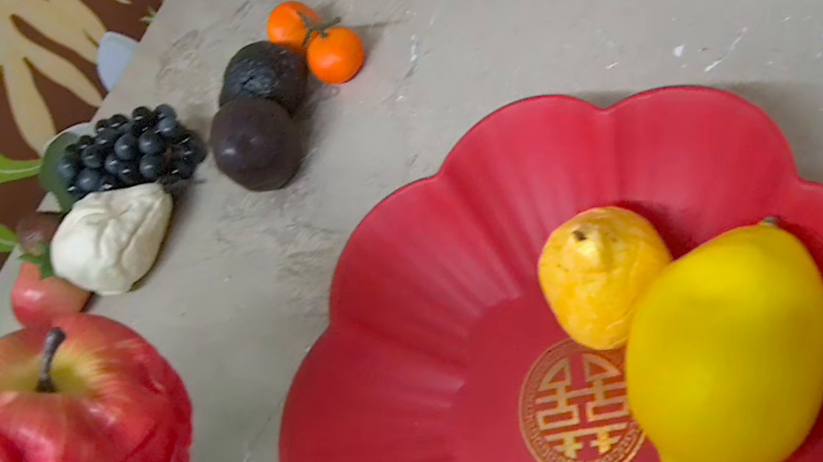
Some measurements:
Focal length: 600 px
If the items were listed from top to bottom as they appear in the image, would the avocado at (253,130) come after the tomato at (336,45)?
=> Yes
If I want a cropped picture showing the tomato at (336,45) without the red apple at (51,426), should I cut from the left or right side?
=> Left
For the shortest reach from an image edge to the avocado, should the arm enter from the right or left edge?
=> Left
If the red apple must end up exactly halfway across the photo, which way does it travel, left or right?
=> Right
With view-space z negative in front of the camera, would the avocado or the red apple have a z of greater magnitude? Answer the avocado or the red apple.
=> The avocado
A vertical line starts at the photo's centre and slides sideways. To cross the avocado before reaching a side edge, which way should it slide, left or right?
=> Left
